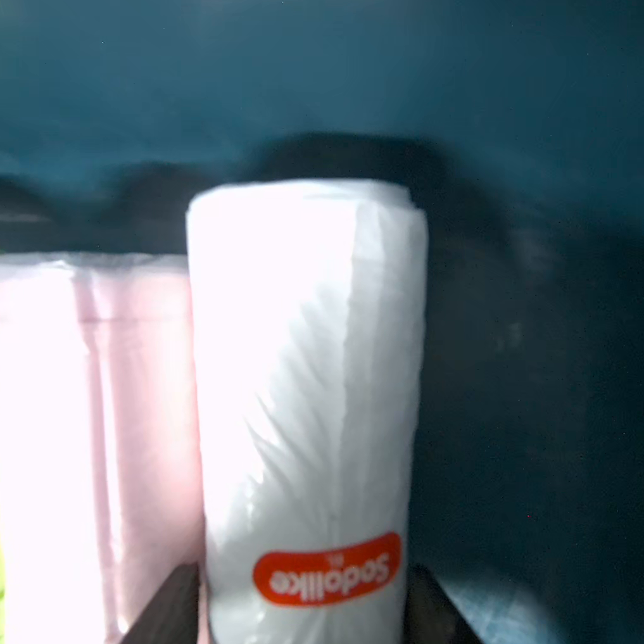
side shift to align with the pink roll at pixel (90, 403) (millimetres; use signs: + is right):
-39
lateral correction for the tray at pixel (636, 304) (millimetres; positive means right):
64
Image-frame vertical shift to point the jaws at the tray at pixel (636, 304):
up
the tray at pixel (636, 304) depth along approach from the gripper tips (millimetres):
15
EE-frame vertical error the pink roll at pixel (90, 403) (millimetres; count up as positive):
45
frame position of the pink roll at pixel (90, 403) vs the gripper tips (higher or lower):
higher
